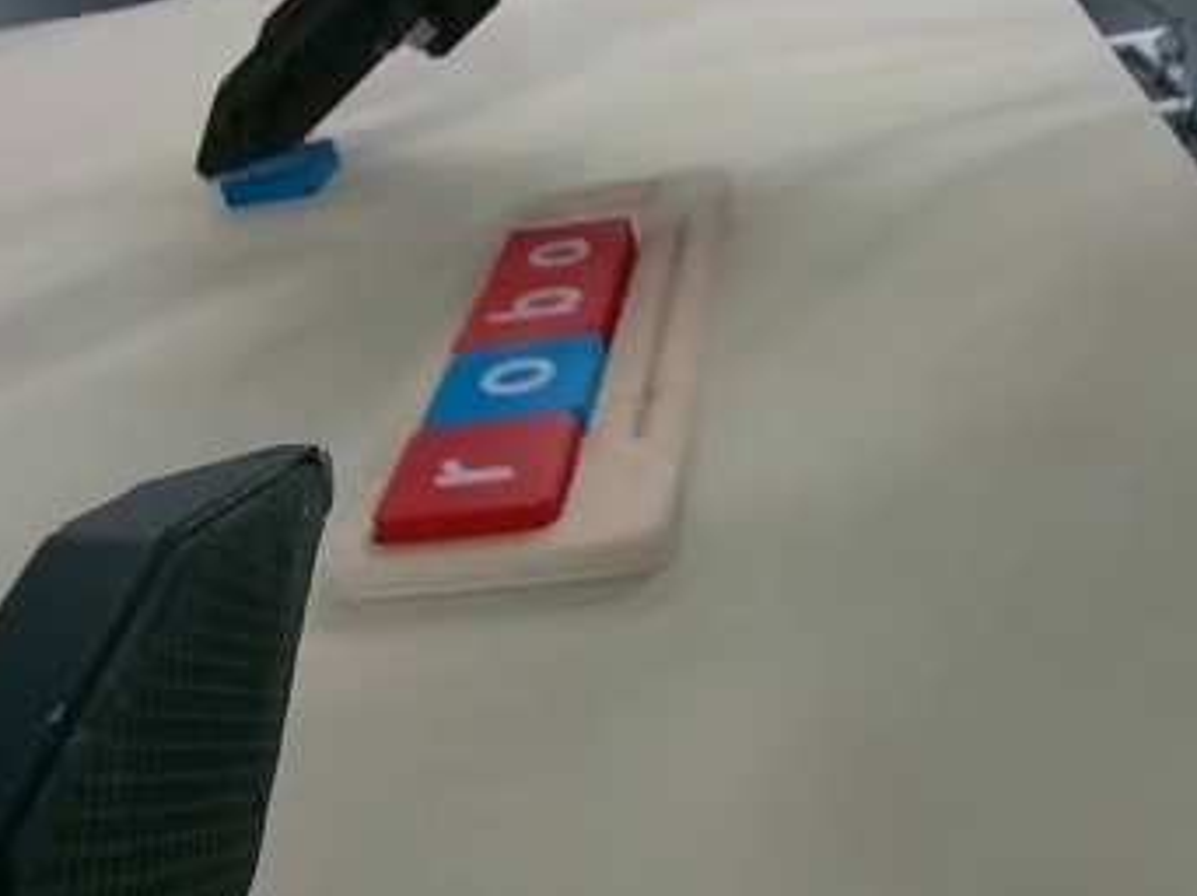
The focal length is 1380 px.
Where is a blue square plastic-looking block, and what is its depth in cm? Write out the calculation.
Pixel: (512, 383)
Edges: (442, 383), (600, 383)
Size in the image = 600 - 442 = 158 px
Real size ≈ 3.0 cm
Distance = focal length × real size / size in the image = 1380 × 3.0 / 158 = 26.2 cm
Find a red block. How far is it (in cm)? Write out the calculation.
Pixel: (467, 481)
Edges: (387, 493), (571, 469)
Size in the image = √((571 - 387)² + (493 - 469)²) = 186 px
Real size ≈ 3.0 cm
Distance = focal length × real size / size in the image = 1380 × 3.0 / 186 = 22.3 cm
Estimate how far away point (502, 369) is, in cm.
25.2
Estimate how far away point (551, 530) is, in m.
0.210
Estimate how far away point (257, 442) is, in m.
0.265
